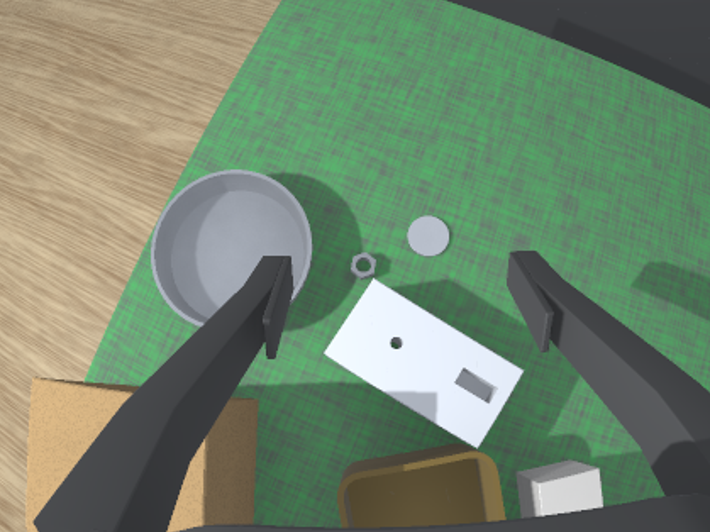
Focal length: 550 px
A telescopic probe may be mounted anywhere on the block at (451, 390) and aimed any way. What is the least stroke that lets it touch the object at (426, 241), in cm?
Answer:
3.1 cm.
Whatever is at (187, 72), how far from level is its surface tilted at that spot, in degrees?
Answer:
0 degrees.
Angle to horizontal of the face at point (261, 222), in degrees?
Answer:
0 degrees.
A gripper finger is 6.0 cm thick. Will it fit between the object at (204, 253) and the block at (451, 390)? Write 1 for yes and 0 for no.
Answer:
0
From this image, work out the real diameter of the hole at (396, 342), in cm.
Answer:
0.6 cm.
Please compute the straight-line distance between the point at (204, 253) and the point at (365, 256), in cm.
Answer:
9.3 cm.
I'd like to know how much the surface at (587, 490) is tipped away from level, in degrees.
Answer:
0 degrees.
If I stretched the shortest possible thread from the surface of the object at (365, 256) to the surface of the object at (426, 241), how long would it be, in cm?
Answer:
2.2 cm.
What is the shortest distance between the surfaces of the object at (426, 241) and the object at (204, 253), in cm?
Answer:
5.5 cm.
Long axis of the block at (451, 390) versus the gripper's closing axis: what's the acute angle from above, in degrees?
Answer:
34 degrees.
